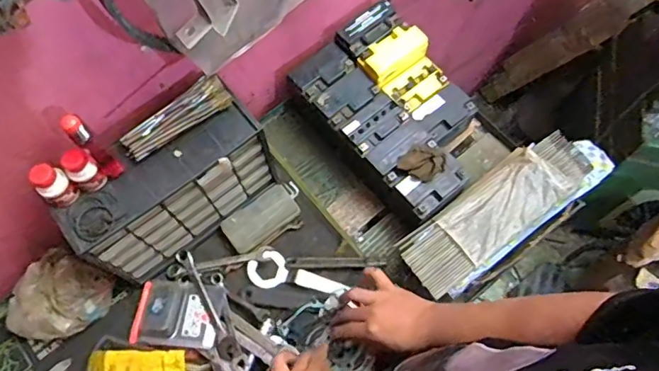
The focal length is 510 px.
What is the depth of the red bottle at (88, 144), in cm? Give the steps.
Edges: (63, 115), (119, 176)
Actual span ≈ 10.6 cm
Apparent span = √((119 - 63)² + (176 - 115)²) = 83 px
Depth = focal length × actual span / apparent span = 510 × 10.6 / 83 = 65.1 cm
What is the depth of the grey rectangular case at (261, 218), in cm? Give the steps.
Edges: (222, 231), (298, 192)
Actual span ≈ 14.9 cm
Apparent span = √((298 - 222)² + (231 - 192)²) = 85 px
Depth = focal length × actual span / apparent span = 510 × 14.9 / 85 = 89.4 cm
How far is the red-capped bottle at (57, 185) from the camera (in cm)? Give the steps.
Edges: (35, 165), (70, 204)
Actual span ≈ 6.9 cm
Apparent span = √((70 - 35)² + (204 - 165)²) = 52 px
Depth = focal length × actual span / apparent span = 510 × 6.9 / 52 = 67.7 cm
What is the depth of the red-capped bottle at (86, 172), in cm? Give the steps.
Edges: (68, 150), (98, 190)
Actual span ≈ 6.7 cm
Apparent span = √((98 - 68)² + (190 - 150)²) = 50 px
Depth = focal length × actual span / apparent span = 510 × 6.7 / 50 = 68.3 cm
